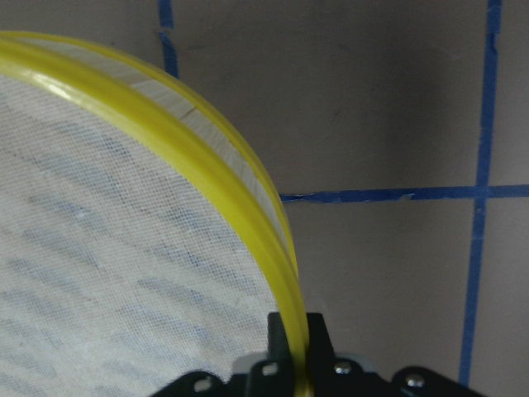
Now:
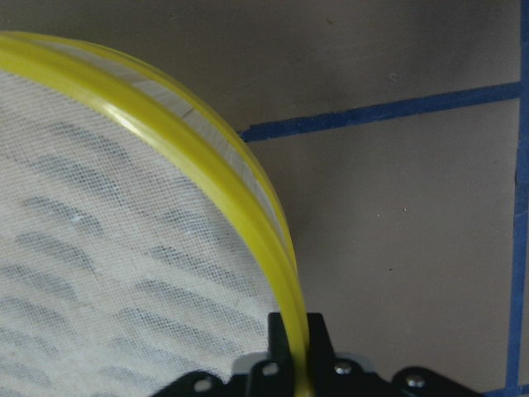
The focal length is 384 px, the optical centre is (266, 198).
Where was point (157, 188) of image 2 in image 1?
moved
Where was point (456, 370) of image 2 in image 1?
out of view
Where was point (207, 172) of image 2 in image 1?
moved
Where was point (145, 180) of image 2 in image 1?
moved
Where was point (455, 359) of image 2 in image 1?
out of view
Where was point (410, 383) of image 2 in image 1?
on the gripper
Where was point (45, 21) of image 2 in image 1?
out of view
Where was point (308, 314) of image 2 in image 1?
on the gripper
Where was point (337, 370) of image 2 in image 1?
on the gripper
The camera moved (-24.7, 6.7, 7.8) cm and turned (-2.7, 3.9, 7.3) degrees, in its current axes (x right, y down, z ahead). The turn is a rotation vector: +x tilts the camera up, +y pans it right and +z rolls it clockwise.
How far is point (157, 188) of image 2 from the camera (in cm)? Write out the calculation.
Match in image 1: it moved, so can't triangulate
Depth by eye ≈ 14.1 cm
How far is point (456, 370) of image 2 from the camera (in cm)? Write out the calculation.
Match in image 1: out of view, so can't triangulate
Depth by eye ≈ 29.8 cm
